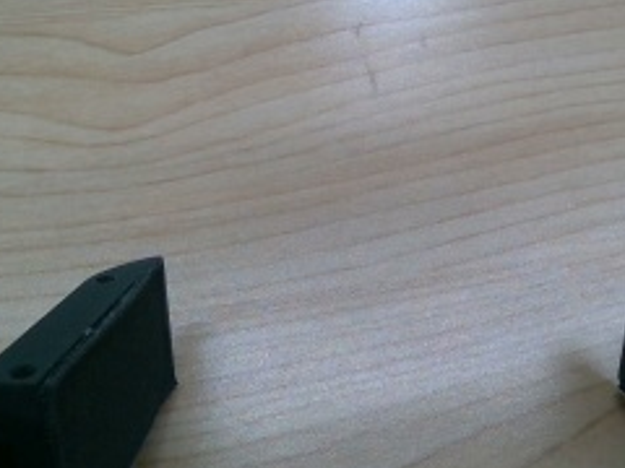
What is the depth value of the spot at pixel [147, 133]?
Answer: 5.2 in
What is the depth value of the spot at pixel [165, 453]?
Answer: 3.8 in
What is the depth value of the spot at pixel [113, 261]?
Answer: 4.5 in
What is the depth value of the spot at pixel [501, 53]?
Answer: 5.6 in
